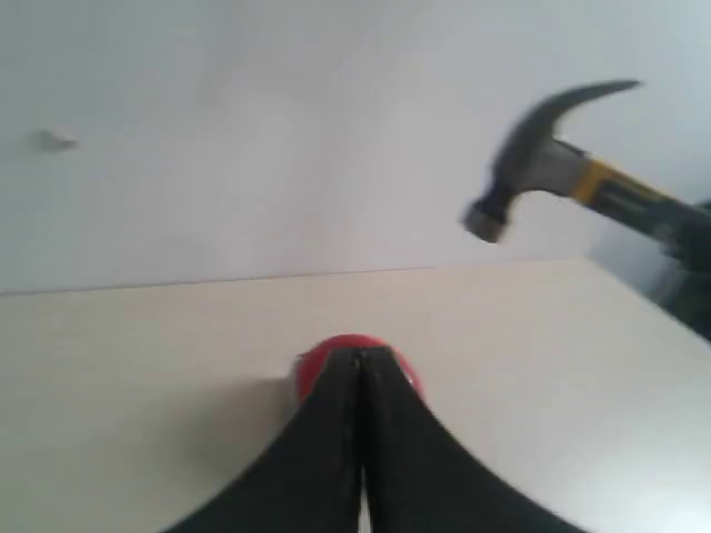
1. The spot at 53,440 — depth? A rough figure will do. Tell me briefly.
The spot at 53,440 is at a depth of 12 inches.
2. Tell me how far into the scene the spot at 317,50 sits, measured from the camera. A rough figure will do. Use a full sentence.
The distance from the camera to the spot at 317,50 comes out to 16 inches.
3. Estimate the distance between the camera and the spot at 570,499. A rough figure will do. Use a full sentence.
The spot at 570,499 appears at a camera distance of 17 inches.
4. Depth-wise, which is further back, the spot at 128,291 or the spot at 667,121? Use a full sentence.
From the camera's viewpoint, the farther of the spot at 128,291 and the spot at 667,121 is the spot at 667,121.
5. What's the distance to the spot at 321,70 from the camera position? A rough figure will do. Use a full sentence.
Seen from the camera, the spot at 321,70 lies at a depth of 16 inches.
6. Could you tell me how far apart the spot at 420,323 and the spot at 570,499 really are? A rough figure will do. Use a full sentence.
Measured point to point, the spot at 420,323 and the spot at 570,499 are 8 inches apart.
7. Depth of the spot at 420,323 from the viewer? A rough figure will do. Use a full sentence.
The photo places the spot at 420,323 at a depth of 22 inches.
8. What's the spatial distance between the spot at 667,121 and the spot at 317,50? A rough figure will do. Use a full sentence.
The estimated distance from the spot at 317,50 to the spot at 667,121 is 25 inches.
